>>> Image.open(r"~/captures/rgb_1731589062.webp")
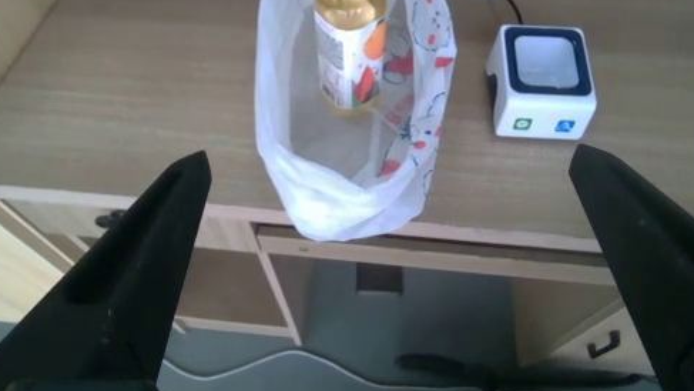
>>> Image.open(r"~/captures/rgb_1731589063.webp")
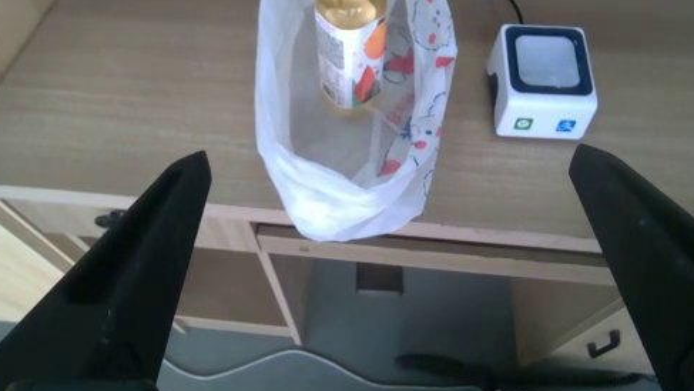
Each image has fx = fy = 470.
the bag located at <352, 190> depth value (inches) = 14
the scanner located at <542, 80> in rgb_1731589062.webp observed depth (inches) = 18
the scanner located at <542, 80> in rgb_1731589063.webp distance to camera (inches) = 18
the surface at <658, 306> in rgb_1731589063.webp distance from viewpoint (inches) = 4
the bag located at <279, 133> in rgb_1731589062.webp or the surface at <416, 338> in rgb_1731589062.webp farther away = surface at <416, 338> in rgb_1731589062.webp
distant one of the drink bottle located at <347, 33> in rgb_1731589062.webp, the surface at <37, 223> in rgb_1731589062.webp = surface at <37, 223> in rgb_1731589062.webp
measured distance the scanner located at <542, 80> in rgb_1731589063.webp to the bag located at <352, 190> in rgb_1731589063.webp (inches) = 10
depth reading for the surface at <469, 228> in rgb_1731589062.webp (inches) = 18
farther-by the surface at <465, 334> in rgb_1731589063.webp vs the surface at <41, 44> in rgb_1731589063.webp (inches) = 20
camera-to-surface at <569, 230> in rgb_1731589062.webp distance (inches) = 18
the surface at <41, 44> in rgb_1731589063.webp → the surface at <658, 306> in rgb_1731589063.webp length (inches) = 26
